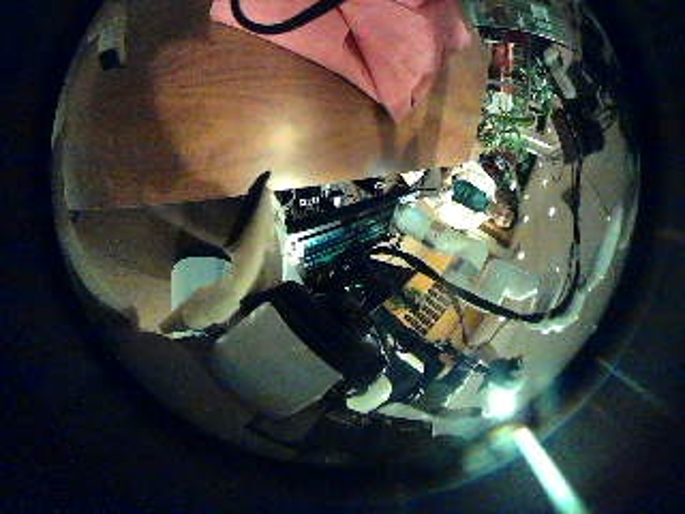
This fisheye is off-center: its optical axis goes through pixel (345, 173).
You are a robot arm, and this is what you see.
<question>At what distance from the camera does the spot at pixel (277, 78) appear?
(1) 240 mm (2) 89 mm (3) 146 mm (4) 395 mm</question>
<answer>3</answer>
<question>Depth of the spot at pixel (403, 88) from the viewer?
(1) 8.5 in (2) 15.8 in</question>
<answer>1</answer>
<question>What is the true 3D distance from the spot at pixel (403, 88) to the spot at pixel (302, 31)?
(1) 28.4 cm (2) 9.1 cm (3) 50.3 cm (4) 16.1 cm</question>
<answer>4</answer>
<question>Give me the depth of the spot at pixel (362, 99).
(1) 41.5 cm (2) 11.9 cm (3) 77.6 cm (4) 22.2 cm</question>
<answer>4</answer>
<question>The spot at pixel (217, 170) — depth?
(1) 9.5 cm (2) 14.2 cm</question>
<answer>2</answer>
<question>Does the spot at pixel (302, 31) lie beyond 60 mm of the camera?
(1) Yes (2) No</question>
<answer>1</answer>
